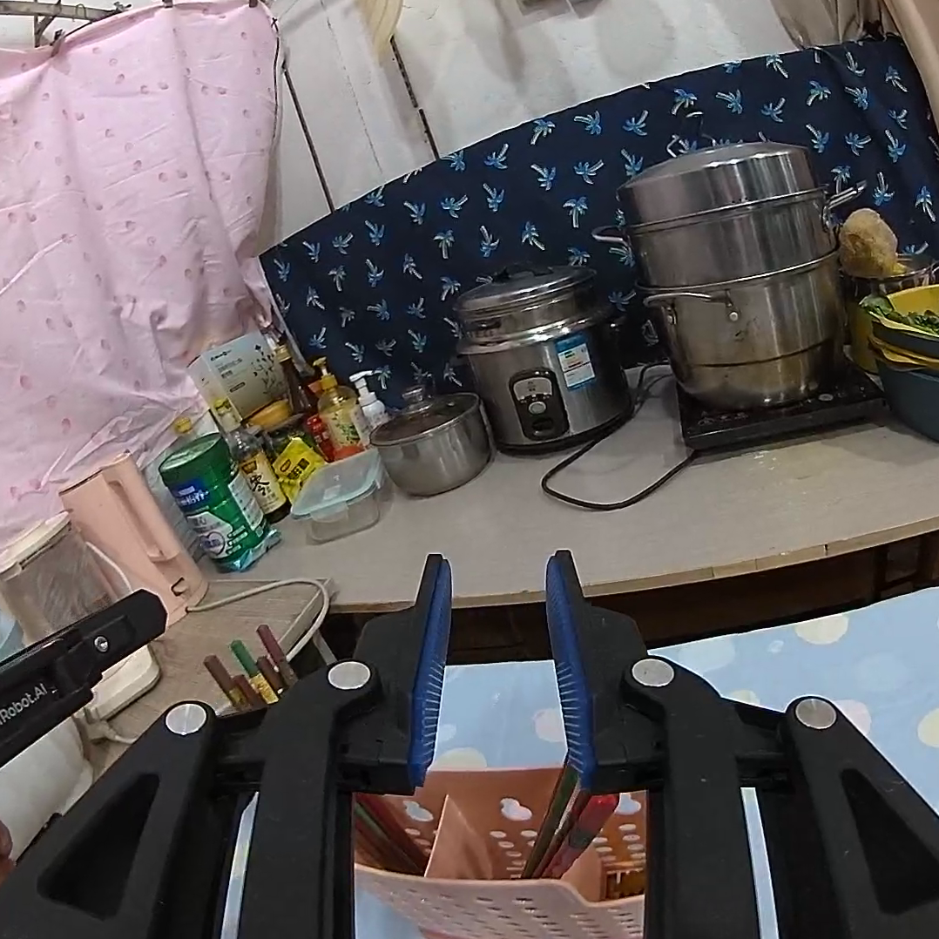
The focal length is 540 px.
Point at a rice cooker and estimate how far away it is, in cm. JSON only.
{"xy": [539, 347], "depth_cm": 76.0}
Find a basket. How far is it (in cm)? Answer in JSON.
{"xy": [472, 822], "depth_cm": 24.2}
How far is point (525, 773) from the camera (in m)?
0.22
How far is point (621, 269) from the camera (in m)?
0.95
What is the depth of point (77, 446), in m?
0.67
